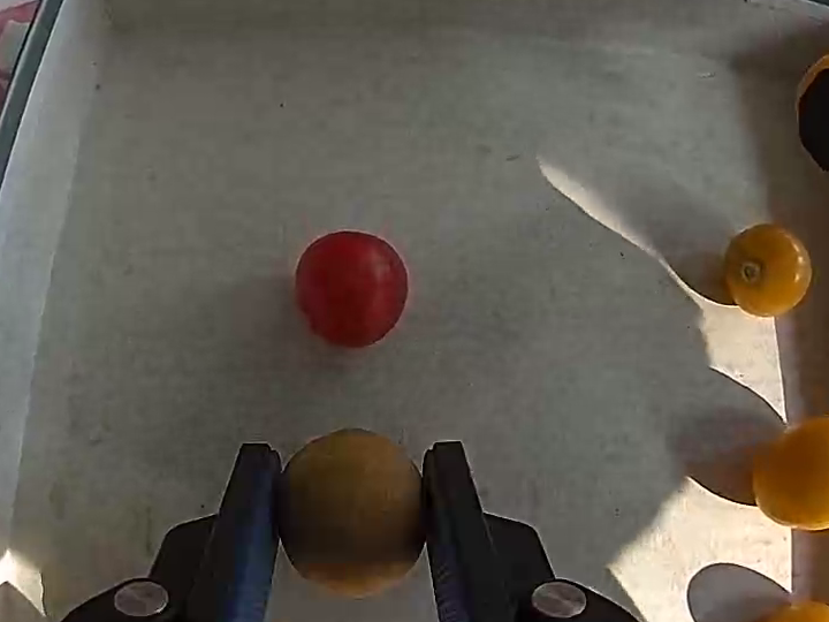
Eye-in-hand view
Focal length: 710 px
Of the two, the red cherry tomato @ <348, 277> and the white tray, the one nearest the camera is the red cherry tomato.
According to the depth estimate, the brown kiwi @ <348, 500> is four inches from the camera.
